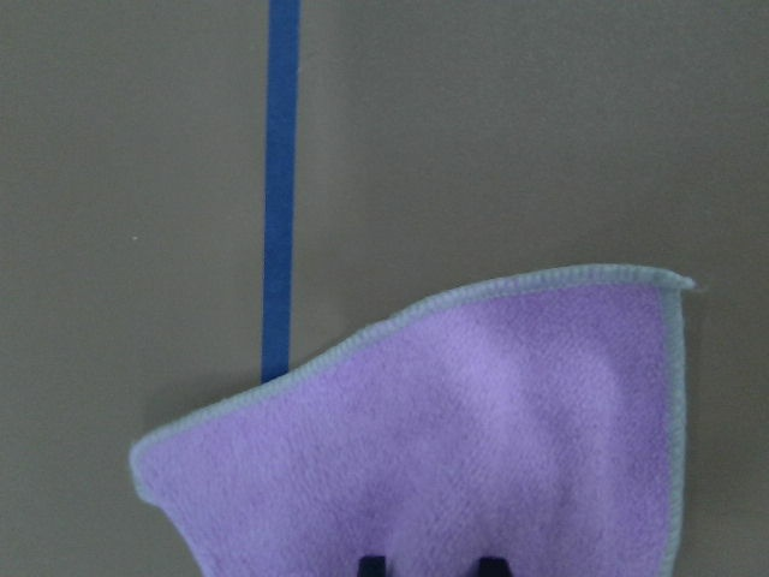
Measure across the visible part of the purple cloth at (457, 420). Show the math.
True size ≈ 16.6 cm
Edge pixels: (180, 420), (683, 420)
Size in the image = 683 - 180 = 503 px
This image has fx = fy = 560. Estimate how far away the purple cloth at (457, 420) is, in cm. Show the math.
Distance = focal length * true size / size in the image = 560 * 16.6 / 503 = 18.5 cm
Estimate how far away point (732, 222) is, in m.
0.15
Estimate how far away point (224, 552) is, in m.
0.19
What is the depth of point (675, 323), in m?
0.16
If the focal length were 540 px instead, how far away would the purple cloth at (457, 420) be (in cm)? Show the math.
Distance = focal length * true size / size in the image = 540 * 16.6 / 503 = 17.8 cm
